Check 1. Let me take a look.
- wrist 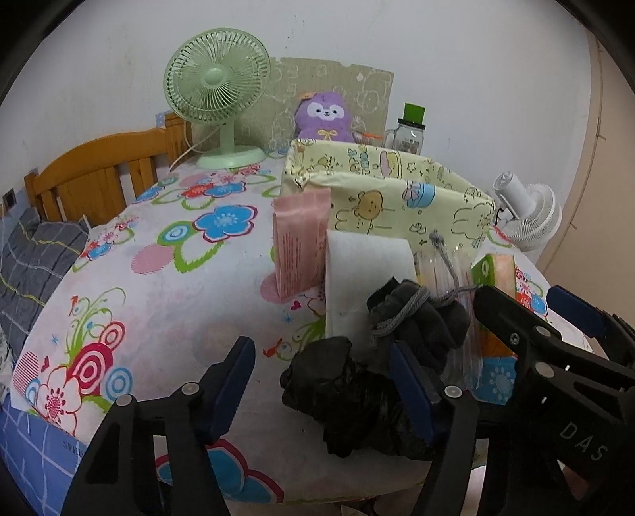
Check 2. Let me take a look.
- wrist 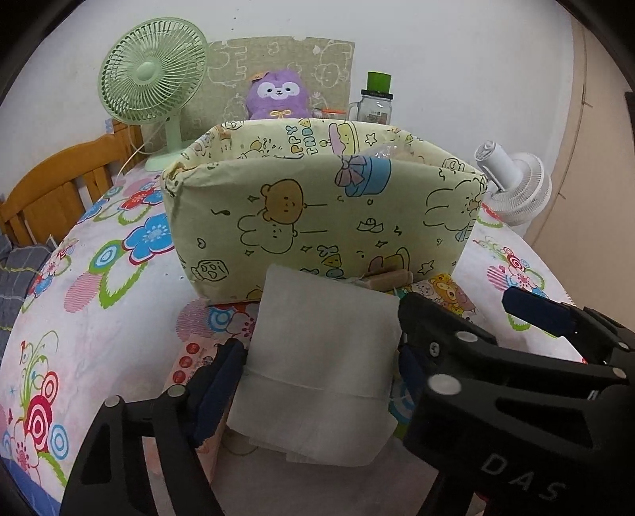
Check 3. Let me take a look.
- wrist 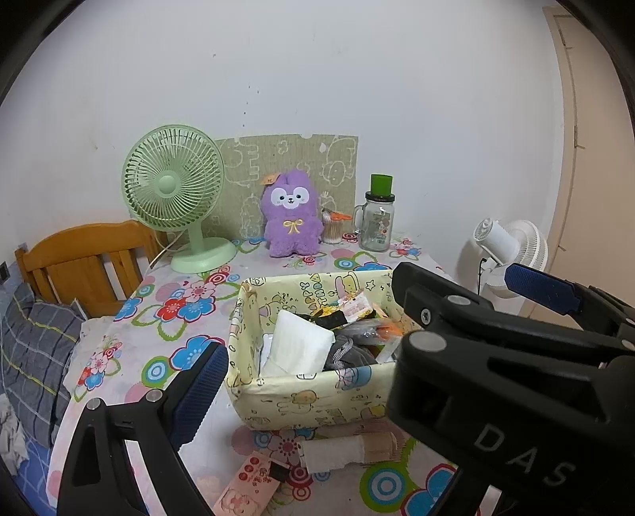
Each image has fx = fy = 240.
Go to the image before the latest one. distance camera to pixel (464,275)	202 mm
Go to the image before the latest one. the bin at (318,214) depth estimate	118 mm
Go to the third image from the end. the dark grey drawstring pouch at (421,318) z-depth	127 mm
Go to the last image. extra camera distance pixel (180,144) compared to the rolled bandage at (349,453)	152 mm
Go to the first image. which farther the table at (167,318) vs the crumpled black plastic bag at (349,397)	the table
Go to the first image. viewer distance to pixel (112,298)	175 mm
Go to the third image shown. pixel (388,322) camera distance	266 mm
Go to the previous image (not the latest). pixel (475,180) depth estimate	121 mm
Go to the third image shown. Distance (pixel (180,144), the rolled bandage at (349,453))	510 mm
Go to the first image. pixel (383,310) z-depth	133 mm
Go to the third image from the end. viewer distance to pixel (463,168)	681 mm
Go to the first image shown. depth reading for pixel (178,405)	61 mm
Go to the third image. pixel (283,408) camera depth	183 mm
